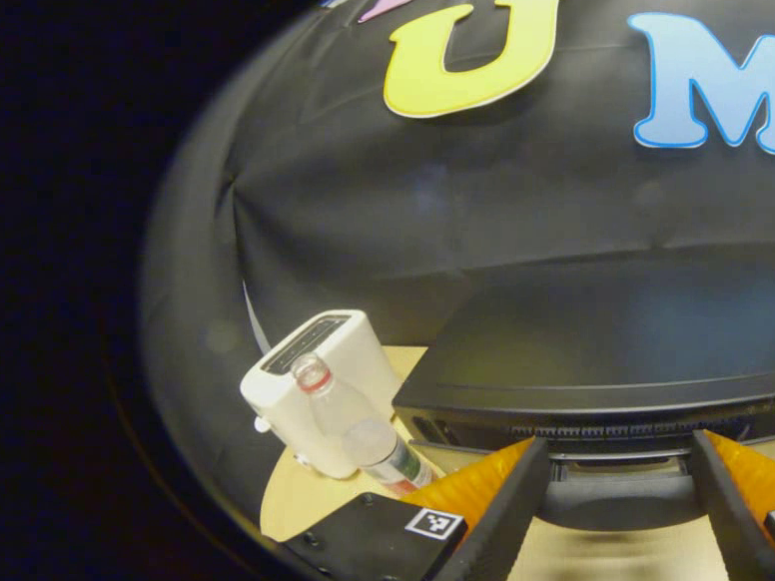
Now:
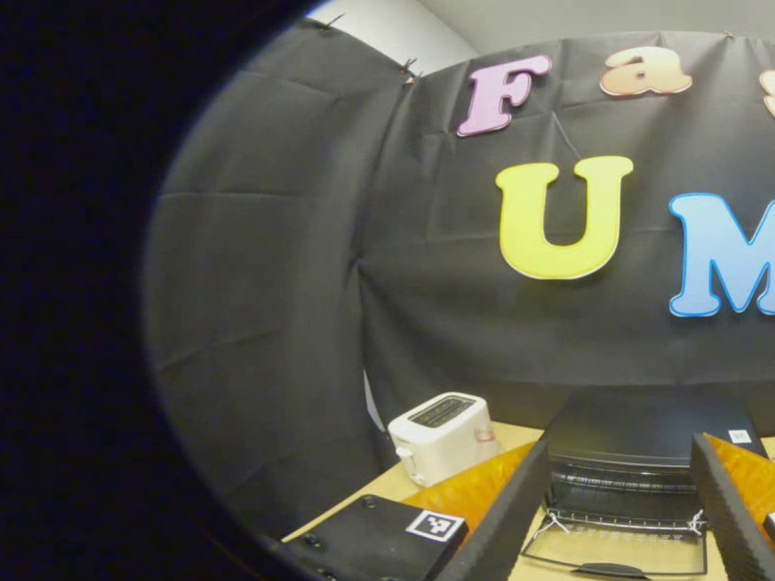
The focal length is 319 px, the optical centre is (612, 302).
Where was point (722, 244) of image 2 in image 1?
[704, 64]
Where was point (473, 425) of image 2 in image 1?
[352, 359]
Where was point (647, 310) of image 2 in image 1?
[601, 145]
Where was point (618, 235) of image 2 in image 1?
[553, 48]
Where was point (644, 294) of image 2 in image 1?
[595, 124]
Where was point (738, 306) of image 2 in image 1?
[732, 138]
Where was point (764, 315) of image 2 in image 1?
[766, 155]
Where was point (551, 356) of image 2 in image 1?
[459, 234]
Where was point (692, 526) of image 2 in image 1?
hidden
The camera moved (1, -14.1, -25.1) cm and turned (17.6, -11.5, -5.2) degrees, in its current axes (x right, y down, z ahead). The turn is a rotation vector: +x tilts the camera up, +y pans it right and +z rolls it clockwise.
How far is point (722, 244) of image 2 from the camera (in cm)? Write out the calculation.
In image 1: (704, 64)
Lens distortion: too large to triangulate
Depth ≈ 67.1 cm
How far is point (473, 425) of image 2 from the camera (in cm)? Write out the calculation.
In image 1: (352, 359)
Lens distortion: too large to triangulate
Depth ≈ 58.2 cm
